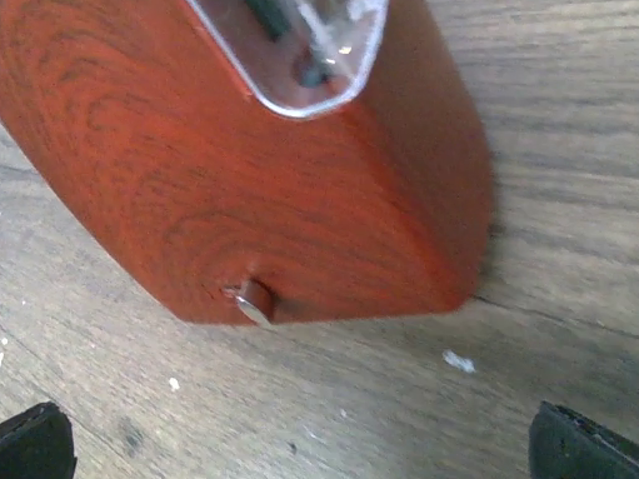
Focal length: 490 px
What is the true 3D distance from the surface at (543,140) to the surface at (428,312)? (in mm)
72 millimeters.
What is the true 3D distance from the surface at (589,156) to the surface at (338,278)? (in mm)
87 millimeters.
What is the true 3D distance from the surface at (575,63) to the surface at (504,372)? (in mm)
102 millimeters.
Please report the distance between the lens and the surface at (589,156). (in mm)
149 millimeters.
The surface at (575,63) or the surface at (504,372): which one is nearer the camera?
The surface at (504,372).
